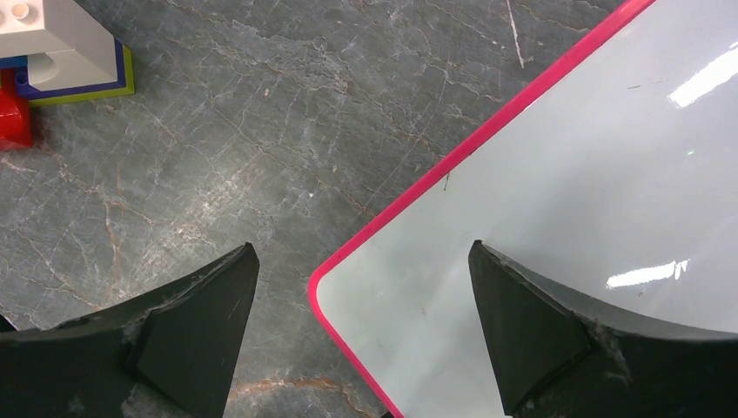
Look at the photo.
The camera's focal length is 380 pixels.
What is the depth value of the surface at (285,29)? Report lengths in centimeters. 27.1 centimeters
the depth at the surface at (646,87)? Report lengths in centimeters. 11.7 centimeters
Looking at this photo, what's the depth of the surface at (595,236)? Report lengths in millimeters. 139 millimeters
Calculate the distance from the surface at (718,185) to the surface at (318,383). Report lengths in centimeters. 22.5 centimeters
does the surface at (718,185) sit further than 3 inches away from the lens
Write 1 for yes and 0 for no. 1
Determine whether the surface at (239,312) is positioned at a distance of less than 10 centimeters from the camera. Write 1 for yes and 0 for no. 0
